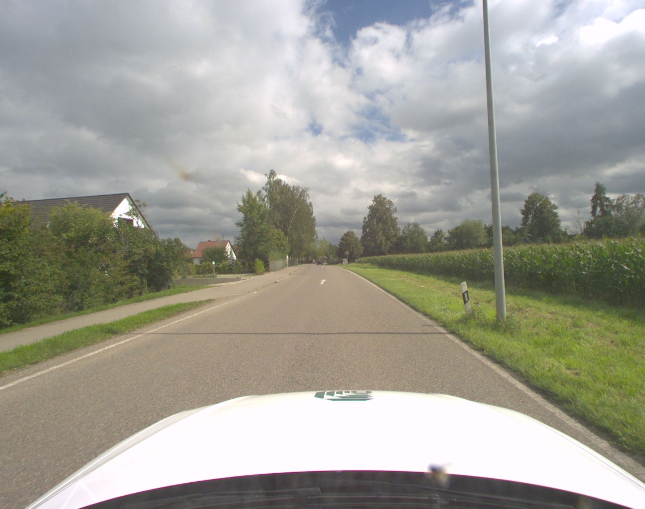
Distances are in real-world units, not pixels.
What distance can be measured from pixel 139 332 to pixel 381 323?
18.0 ft

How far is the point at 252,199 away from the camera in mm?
42981

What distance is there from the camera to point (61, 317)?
12.4m

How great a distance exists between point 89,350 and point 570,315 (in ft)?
35.9

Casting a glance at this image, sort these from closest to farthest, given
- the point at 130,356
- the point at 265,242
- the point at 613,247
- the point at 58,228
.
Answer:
the point at 130,356, the point at 613,247, the point at 58,228, the point at 265,242

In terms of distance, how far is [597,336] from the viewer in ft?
21.3

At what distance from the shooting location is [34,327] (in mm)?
11302

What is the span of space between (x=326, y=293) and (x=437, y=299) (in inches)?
214

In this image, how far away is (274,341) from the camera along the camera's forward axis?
21.8 feet

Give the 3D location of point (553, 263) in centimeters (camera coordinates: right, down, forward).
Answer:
(921, 35, 1350)

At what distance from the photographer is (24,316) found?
491 inches

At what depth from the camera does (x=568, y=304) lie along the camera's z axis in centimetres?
1075

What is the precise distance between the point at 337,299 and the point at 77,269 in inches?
442

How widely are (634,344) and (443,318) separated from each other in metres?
3.47

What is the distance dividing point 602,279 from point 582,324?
16.1 ft

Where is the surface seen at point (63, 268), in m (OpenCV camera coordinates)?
(-11.06, 0.58, 15.57)

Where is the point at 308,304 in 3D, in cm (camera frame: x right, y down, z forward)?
(-48, 172, 1234)

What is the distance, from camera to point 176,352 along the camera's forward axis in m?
6.18

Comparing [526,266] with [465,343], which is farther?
[526,266]

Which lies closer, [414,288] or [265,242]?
[414,288]

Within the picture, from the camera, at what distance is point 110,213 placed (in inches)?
1110

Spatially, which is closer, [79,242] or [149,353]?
[149,353]

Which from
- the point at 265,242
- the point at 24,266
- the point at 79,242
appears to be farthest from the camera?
the point at 265,242
